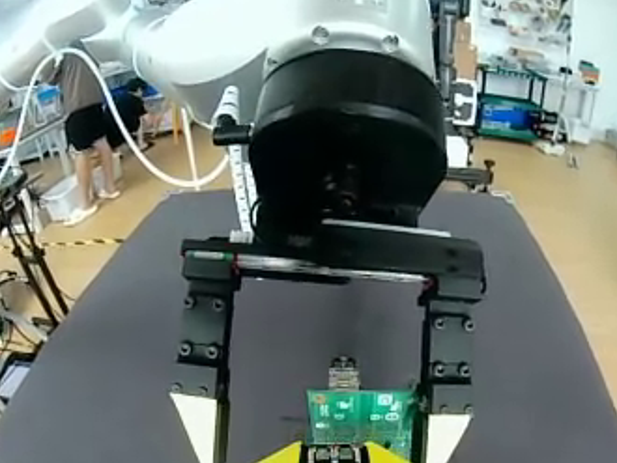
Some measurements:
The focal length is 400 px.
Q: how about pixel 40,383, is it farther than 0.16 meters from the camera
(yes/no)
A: Yes
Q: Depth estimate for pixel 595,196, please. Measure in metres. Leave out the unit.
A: 2.36
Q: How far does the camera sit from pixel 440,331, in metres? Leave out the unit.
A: 0.15
